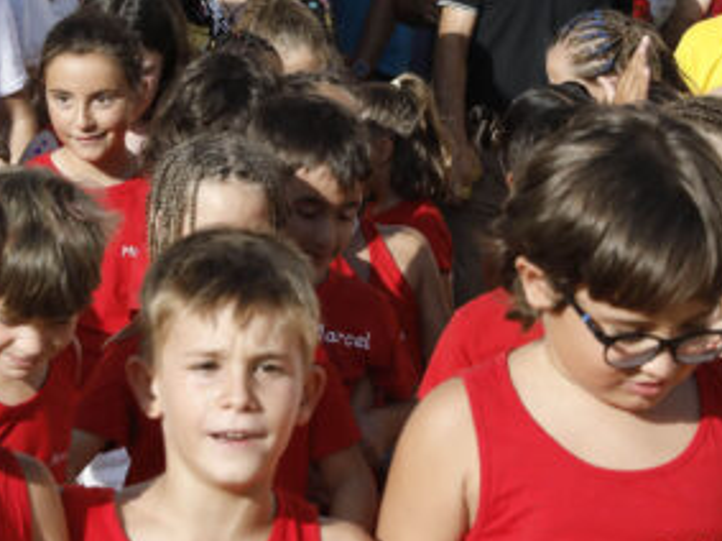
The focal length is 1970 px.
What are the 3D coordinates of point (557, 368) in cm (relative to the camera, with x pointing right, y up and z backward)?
(26, -13, -265)

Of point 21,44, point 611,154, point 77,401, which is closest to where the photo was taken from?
point 611,154

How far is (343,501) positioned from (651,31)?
2698mm

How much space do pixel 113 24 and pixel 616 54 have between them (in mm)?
1512

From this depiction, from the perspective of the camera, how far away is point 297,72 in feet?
16.1

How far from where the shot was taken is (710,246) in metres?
2.48

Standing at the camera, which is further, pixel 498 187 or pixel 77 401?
pixel 498 187

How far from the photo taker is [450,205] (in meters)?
5.81

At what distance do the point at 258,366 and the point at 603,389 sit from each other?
0.46 m

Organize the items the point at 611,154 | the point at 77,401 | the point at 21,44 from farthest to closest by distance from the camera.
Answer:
the point at 21,44 > the point at 77,401 > the point at 611,154

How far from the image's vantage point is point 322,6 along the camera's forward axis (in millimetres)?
6011

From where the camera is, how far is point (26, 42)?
5.52 meters

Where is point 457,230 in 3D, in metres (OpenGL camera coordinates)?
(0.29, 0.12, -5.94)

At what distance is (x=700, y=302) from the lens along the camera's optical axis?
2.49m

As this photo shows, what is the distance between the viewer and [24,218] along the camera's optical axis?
332 centimetres

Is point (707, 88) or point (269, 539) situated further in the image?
point (707, 88)

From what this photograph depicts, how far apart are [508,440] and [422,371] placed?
5.43ft

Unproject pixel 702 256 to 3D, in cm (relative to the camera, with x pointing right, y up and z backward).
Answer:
(43, 2, -247)

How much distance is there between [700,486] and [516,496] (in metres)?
0.24

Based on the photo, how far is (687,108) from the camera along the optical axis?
373cm

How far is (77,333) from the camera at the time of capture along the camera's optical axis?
3.96 metres

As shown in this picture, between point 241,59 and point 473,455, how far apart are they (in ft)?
7.40

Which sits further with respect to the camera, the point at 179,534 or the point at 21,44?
the point at 21,44
